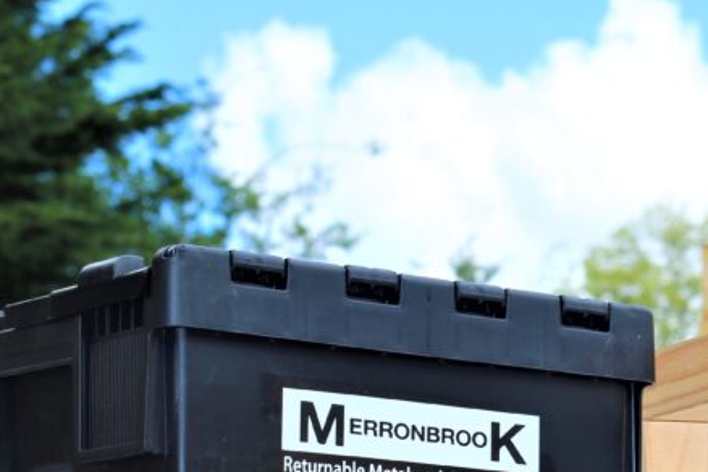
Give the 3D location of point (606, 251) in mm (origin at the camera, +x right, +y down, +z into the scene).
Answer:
(5821, 356, 45559)

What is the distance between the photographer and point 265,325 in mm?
2464

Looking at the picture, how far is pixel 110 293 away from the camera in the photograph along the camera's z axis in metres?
2.51

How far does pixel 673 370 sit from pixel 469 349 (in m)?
0.62

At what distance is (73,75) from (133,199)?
1.38 metres

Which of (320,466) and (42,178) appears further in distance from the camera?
(42,178)

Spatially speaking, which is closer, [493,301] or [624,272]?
[493,301]

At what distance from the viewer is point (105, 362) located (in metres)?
2.52

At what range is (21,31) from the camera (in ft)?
62.0

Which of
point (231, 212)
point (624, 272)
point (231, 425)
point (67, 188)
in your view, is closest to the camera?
point (231, 425)

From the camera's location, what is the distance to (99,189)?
19219mm

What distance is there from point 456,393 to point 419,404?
61 mm

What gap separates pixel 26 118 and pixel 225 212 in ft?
19.8

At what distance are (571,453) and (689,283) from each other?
41873 mm

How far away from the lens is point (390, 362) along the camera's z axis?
2572 mm

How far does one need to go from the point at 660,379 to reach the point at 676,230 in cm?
4286

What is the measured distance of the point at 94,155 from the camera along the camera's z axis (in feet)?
67.1

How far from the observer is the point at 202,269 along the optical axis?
244 centimetres

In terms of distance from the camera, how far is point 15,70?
18.5m

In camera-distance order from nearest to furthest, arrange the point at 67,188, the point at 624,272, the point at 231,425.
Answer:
the point at 231,425, the point at 67,188, the point at 624,272

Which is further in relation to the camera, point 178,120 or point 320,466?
point 178,120

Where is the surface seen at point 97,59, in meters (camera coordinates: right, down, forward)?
(-2.57, -1.78, 20.29)

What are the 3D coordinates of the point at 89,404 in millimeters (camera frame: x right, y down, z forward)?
(-330, 212, 2532)
